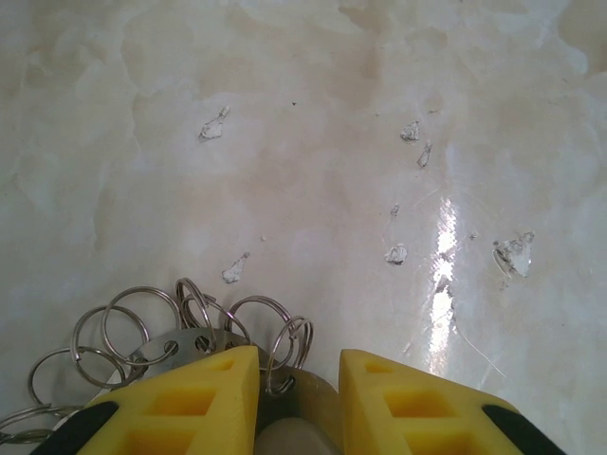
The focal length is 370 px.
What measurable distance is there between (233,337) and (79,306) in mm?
49

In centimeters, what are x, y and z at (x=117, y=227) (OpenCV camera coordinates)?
(-5.9, -0.1, 12.1)

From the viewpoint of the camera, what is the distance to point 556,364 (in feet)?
0.393

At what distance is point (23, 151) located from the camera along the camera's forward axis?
126mm

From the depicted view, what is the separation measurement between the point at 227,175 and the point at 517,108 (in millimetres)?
115

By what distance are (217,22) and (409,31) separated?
3.03 inches

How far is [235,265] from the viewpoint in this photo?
12.1 centimetres

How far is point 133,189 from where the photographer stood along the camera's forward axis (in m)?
0.125

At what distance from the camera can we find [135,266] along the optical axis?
11.9 cm

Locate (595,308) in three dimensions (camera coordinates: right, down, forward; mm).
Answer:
(102, 27, 126)

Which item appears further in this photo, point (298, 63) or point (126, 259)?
point (298, 63)

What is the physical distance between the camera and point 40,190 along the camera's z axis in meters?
0.123

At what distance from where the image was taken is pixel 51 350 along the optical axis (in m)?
0.110

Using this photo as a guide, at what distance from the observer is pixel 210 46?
5.59 inches

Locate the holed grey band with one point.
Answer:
[175, 341]

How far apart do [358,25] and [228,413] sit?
5.83 inches

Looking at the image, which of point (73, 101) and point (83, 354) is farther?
point (73, 101)
